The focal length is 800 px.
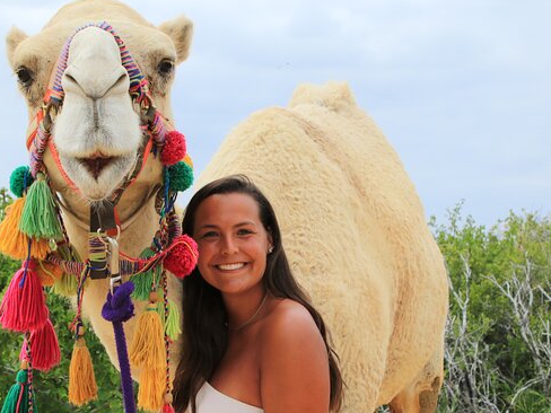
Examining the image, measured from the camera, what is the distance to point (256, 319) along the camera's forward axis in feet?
8.14

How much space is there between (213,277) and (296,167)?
1.16 metres

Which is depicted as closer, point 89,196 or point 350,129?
point 89,196

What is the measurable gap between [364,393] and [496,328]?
5615 millimetres

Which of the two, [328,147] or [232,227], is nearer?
[232,227]

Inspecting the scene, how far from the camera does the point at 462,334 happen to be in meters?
7.48

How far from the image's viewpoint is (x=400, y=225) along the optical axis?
4.27m

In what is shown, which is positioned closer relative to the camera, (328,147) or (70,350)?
(328,147)

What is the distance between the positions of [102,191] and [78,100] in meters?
0.25

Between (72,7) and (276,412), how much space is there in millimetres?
1458

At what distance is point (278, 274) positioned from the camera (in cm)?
254

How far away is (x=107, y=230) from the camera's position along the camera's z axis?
238 centimetres

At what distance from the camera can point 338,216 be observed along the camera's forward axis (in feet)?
11.6

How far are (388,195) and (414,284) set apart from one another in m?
0.51

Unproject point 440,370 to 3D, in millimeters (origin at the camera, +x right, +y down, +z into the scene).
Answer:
(1046, 1040, 5106)

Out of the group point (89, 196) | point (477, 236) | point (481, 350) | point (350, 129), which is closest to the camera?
point (89, 196)

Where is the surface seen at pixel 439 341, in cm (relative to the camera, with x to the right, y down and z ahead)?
(99, 82, 489)

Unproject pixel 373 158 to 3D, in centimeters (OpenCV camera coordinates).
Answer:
(56, -28, 468)

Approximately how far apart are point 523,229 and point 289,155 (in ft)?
22.1

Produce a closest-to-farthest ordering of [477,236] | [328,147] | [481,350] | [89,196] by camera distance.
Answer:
[89,196] → [328,147] → [481,350] → [477,236]

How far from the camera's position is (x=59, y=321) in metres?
4.88

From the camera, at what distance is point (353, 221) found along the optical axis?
12.4 ft

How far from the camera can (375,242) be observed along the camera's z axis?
3.96 meters
